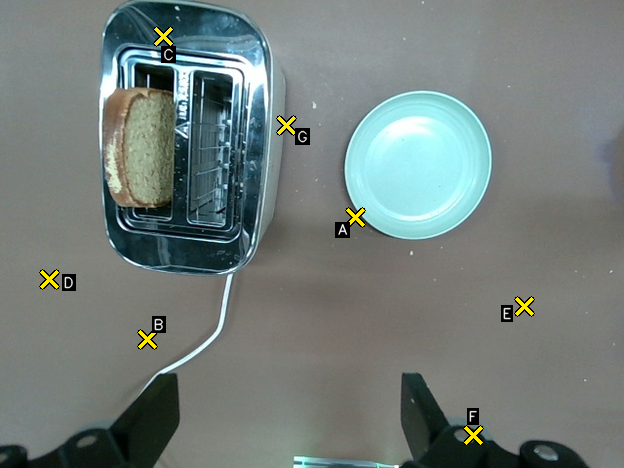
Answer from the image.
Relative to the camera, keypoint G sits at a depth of 0.517 m.
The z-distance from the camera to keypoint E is 0.585 m.
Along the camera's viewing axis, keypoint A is 0.549 m out.
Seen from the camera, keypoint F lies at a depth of 0.103 m.
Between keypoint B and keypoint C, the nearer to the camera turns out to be keypoint C.
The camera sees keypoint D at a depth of 0.570 m.
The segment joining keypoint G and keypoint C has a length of 0.217 m.
